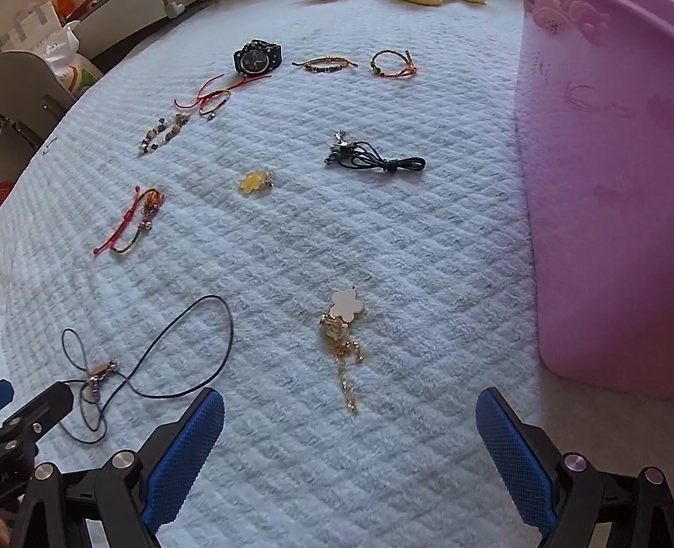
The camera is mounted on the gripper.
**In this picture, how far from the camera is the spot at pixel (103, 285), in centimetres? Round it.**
23cm, roughly.

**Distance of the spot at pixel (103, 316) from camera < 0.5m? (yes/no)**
Yes

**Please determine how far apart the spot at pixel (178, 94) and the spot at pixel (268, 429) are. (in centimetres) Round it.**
roughly 48cm

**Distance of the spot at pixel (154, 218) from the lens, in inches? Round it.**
Estimated at 10in.

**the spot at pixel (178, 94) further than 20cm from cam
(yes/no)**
Yes

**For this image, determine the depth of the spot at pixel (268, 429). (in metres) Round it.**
0.16m.

